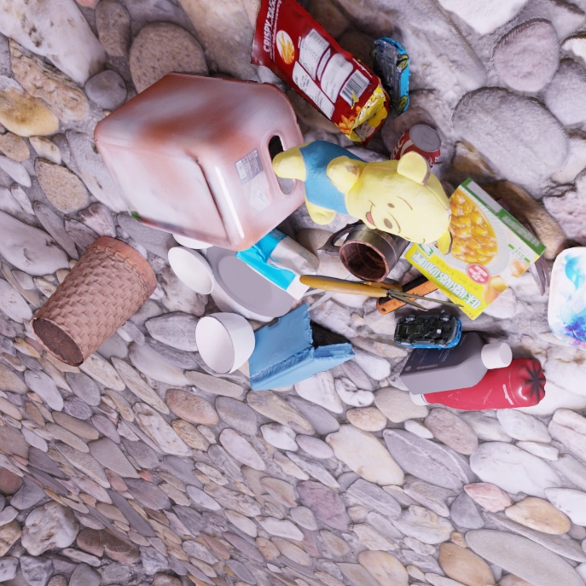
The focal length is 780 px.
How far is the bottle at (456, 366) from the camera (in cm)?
119.6
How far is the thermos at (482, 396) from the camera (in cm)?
123.3
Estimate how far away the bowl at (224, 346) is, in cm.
145.3
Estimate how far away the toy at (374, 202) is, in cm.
95.7
